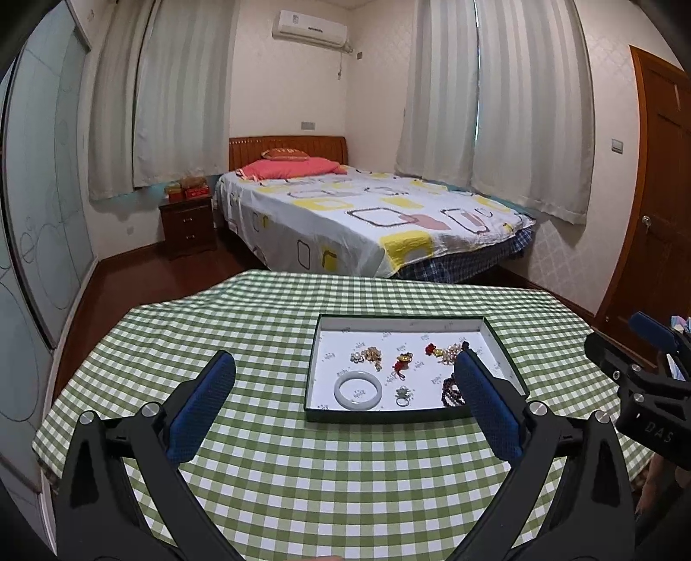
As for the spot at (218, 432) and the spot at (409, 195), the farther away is the spot at (409, 195).
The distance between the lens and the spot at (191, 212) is 1.85 meters.
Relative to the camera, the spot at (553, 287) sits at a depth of 1.48 meters.
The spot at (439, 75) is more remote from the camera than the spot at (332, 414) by 1.28 meters.
